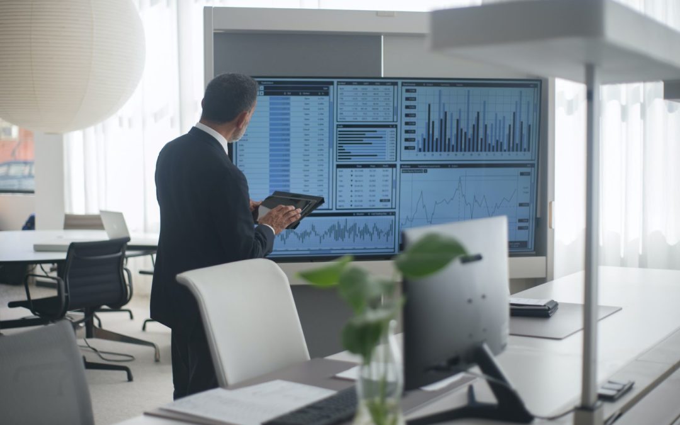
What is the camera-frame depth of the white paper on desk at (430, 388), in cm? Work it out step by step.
Edges: (336, 374), (456, 381)
True span parallel to the image plane ~ 29.1 cm
Span in pixels = sqrt((456 - 336)**2 + (381 - 374)**2) = 120 px
Focal length ~ 720 px
Distance = focal length * true span / span in pixels = 720 * 29.1 / 120 = 174.6 cm
